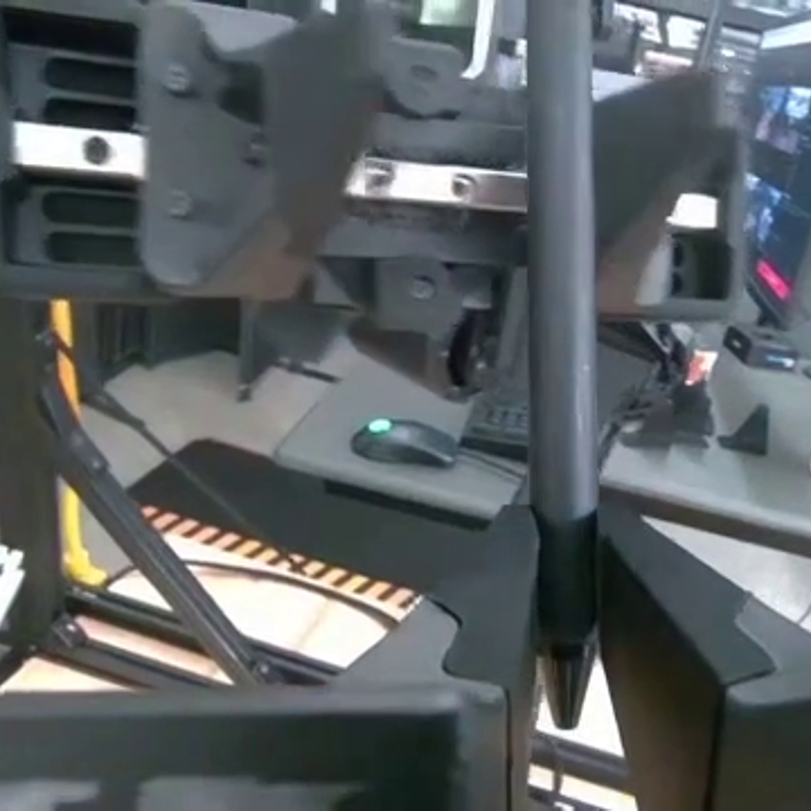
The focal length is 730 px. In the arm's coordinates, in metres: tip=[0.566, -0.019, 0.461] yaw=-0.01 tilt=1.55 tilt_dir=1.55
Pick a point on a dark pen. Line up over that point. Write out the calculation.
Dark pen: pixel (557, 293)
Going straight down, the gripper lands at: (575, 531)
Error right in the image ≈ -0.010 m
Error up in the image ≈ 0.004 m
Image right, in the arm's axes = (cos(yaw), sin(yaw)) = (cos(-0.01), sin(-0.01)) = (1.000, -0.010)
Image up, in the arm's axes = (-sin(yaw), cos(yaw)) = (0.010, 1.000)
Move = error right · image right + error up · image up = -0.010 · (1.000, -0.010) + 0.004 · (0.010, 1.000) = (-0.010, 0.004) m
Target = tip + move = (0.566, -0.019) + (-0.010, 0.004) = (0.556, -0.015) m
Length of the move = √((-0.010)² + 0.004²) = 0.011 m
Lined up already (within 0.02 m)? 0.011 < 0.02, so yes
